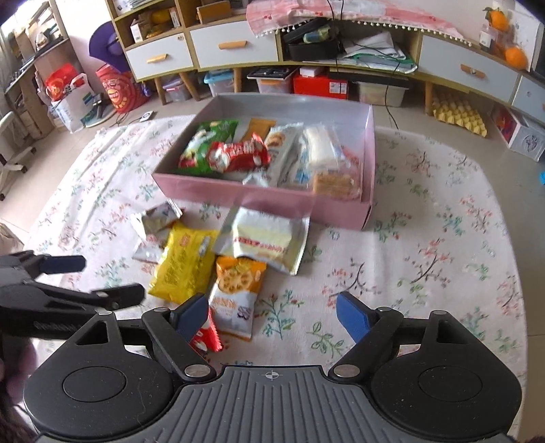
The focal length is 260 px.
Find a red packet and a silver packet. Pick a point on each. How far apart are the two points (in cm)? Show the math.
Red packet: pixel (205, 342), depth ≈ 19.6 cm
Silver packet: pixel (275, 240), depth ≈ 25.1 cm
Offset across the image ≈ 10.3 cm
Depth offset = 25.1 - 19.6 = 5.5 cm
Distance = √(offset across the image² + depth offset²) = √(10.3² + 5.5²) = 11.7 cm
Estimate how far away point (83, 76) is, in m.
1.07
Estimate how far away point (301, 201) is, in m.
0.25
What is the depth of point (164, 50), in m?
0.85
